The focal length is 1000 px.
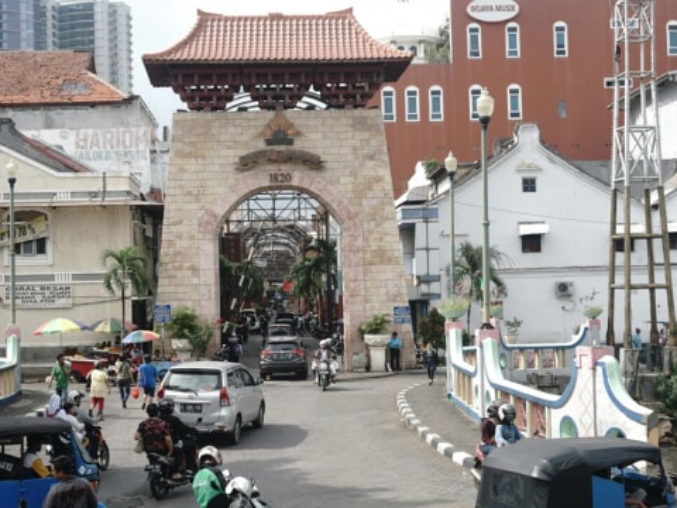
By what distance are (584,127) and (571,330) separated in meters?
19.2

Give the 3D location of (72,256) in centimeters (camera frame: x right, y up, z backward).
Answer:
(-1043, -8, -3889)

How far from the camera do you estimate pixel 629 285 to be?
98.5 ft

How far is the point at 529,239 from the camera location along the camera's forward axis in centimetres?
4471

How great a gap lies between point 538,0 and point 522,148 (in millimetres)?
18797

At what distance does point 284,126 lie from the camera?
121ft

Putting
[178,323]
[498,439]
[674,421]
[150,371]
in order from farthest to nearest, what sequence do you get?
1. [178,323]
2. [674,421]
3. [150,371]
4. [498,439]

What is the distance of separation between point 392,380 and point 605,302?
50.8 feet

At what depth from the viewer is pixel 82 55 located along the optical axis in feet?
194

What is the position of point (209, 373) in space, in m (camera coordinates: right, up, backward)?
(-2.42, -2.23, -18.62)

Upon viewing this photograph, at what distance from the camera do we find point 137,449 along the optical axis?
14.4 m

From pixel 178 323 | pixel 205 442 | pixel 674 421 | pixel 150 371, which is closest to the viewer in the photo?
pixel 205 442

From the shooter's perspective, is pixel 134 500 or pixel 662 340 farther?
pixel 662 340

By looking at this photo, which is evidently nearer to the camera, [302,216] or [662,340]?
[662,340]

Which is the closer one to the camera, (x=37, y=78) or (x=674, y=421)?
(x=674, y=421)

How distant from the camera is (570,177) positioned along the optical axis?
4473cm

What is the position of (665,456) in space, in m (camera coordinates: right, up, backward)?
(8.36, -5.19, -25.85)

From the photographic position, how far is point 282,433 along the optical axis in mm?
20475

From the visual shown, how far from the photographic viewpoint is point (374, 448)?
18.4 m

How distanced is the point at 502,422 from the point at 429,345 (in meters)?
18.4

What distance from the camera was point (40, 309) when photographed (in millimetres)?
38578

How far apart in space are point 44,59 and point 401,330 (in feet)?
106

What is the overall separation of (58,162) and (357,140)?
1429cm
